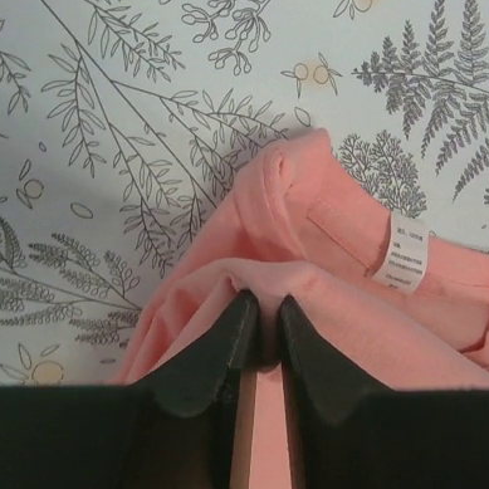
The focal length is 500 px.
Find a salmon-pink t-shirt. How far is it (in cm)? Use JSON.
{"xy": [460, 317], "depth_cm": 25.2}
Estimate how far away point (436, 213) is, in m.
0.235
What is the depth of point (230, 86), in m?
0.178
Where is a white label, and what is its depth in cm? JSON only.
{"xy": [401, 270], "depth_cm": 22.0}
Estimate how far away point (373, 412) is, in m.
0.038
